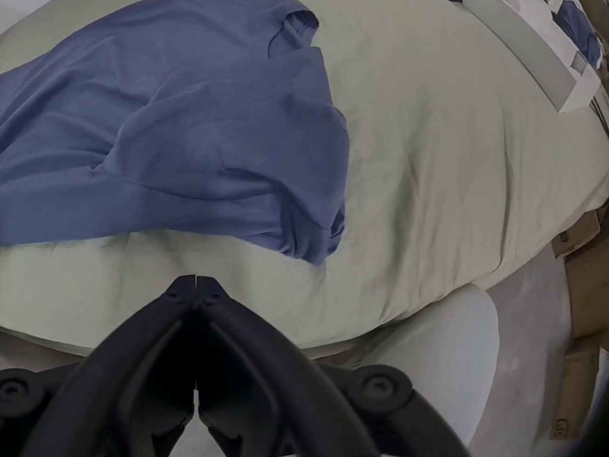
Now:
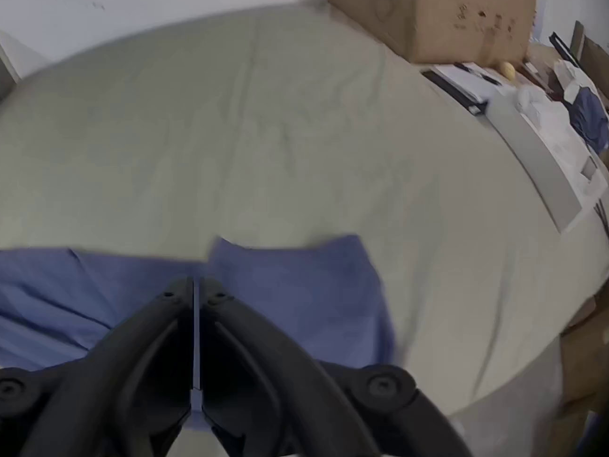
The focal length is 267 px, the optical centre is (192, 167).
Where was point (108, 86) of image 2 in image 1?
[80, 14]
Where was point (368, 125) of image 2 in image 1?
[338, 2]
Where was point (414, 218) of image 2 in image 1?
[396, 69]
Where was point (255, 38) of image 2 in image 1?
out of view
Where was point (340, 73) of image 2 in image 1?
out of view
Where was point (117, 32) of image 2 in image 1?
out of view
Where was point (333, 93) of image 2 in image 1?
out of view
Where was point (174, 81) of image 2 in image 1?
out of view
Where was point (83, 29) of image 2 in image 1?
out of view
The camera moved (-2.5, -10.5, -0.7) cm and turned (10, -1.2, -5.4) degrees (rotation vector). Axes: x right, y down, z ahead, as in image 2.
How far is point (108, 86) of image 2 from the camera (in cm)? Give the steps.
In image 1: (80, 14)
Lens distortion: too large to triangulate
Depth ≈ 67.0 cm
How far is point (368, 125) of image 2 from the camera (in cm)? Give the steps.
In image 1: (338, 2)
Lens distortion: too large to triangulate
Depth ≈ 35.2 cm
